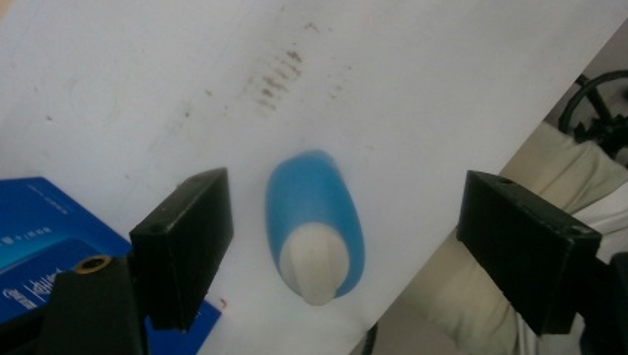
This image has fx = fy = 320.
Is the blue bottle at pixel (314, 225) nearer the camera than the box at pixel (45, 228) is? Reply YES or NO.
YES

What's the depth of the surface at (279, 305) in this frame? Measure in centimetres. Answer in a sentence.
The surface at (279, 305) is at a depth of 35 cm.

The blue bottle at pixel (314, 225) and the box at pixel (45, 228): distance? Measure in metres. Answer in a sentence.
The distance of the blue bottle at pixel (314, 225) from the box at pixel (45, 228) is about 0.27 m.

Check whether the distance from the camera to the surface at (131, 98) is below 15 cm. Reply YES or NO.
NO

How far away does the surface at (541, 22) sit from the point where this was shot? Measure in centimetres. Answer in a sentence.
In camera coordinates, the surface at (541, 22) has a depth of 31 cm.

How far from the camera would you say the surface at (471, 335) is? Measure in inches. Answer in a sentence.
In this image, the depth of the surface at (471, 335) is roughly 17 in.

